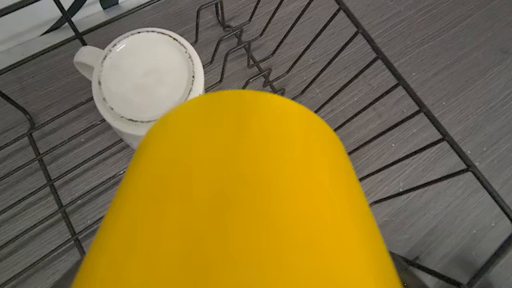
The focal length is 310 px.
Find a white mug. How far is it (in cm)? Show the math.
Position in the image: (146, 83)
Edge pixels: (96, 108), (182, 37)
Span in the image = √((182 - 96)² + (108 - 37)²) = 112 px
True span ≈ 8.1 cm
Distance = focal length × true span / span in the image = 310 × 8.1 / 112 = 22.4 cm
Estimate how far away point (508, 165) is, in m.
0.367
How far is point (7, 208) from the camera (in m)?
0.278
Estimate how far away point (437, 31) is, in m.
0.425
